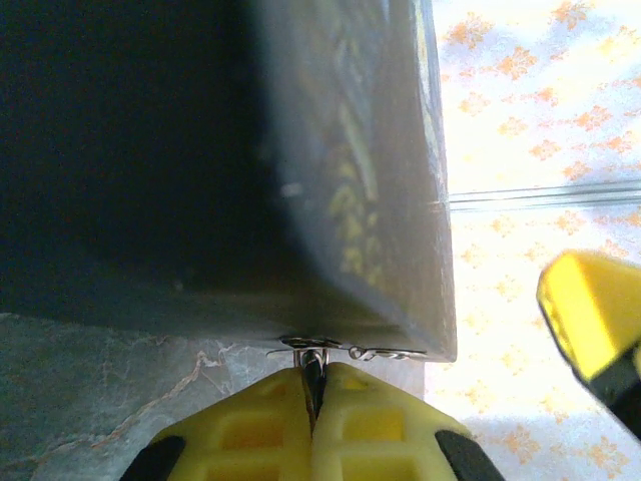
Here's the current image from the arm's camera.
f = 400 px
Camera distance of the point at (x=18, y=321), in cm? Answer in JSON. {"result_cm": 7.9}
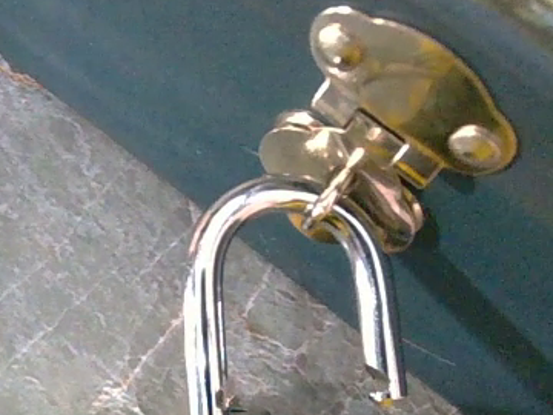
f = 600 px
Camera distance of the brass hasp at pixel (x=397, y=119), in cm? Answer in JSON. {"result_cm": 6.8}
